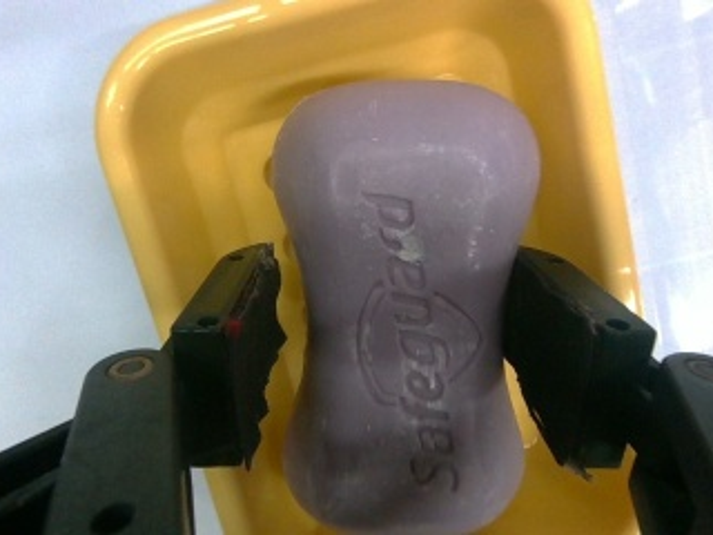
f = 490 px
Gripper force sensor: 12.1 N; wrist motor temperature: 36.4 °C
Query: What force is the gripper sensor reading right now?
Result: 12.1 N
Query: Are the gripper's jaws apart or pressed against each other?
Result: They are apart.
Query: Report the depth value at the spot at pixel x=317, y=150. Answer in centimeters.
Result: 7.4 centimetres
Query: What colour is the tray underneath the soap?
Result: The tray is yellow.
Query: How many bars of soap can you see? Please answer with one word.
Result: One
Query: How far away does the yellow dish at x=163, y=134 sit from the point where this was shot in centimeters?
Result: 9.6 centimetres
